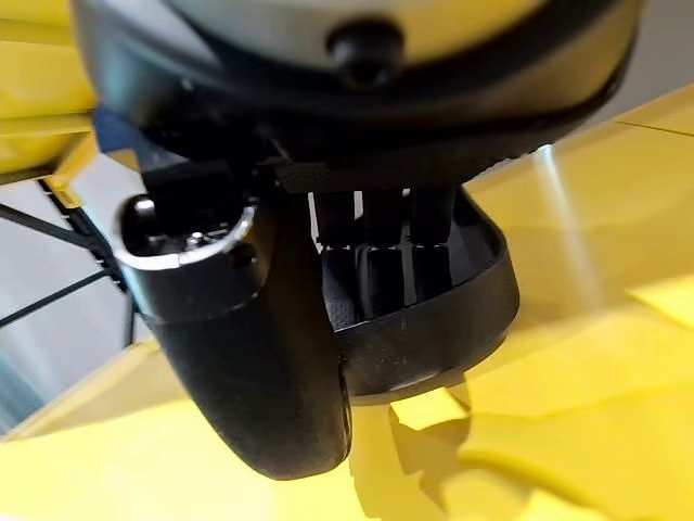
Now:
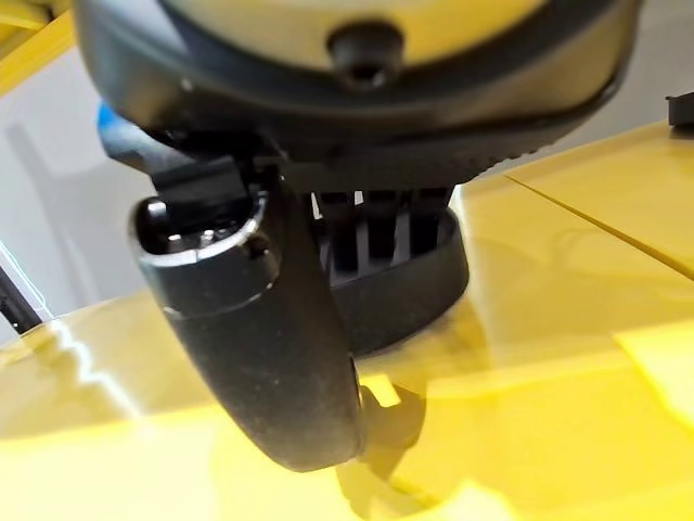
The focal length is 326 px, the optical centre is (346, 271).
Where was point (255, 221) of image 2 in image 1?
moved
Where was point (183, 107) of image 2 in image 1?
on the gripper
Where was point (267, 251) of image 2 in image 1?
on the gripper
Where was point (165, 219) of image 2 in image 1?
on the gripper
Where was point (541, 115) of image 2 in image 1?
on the gripper
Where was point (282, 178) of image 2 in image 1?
on the gripper
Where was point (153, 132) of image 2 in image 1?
on the gripper
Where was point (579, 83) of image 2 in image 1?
on the gripper
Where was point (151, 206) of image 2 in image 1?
on the gripper
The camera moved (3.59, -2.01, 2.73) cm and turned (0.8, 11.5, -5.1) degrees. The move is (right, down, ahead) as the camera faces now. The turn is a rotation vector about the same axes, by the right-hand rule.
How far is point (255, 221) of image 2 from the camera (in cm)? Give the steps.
Match in image 1: it moved, so can't triangulate
Depth ≈ 5.6 cm
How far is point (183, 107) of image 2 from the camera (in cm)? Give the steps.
Match in image 1: it moves with the camera, so can't triangulate
Depth ≈ 4.8 cm
